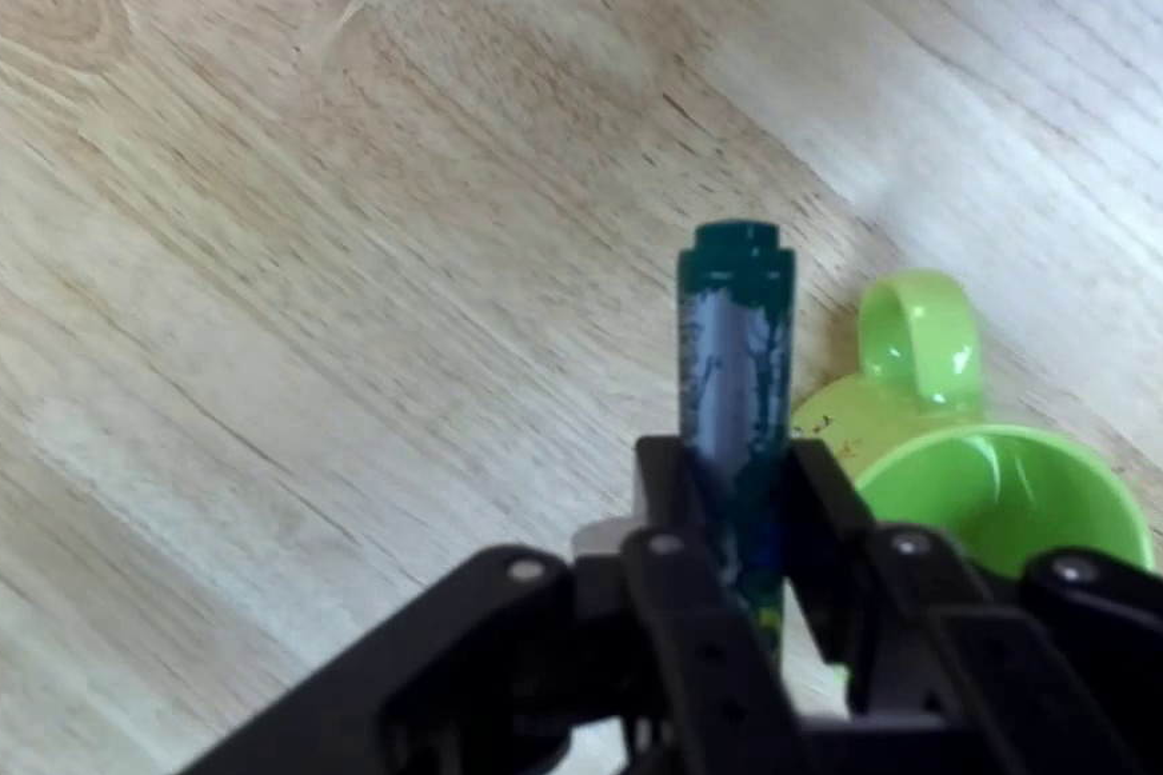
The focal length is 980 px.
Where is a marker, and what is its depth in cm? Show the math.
Location: (738, 330)
Edge pixels: (680, 435), (788, 435)
Size in the image = 788 − 680 = 108 px
Real size ≈ 1.7 cm
Distance from the camera = focal length × real size ÷ size in the image = 980 × 1.7 ÷ 108 = 15.4 cm
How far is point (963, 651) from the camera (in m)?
0.10
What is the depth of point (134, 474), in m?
0.36
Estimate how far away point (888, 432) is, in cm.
25.7
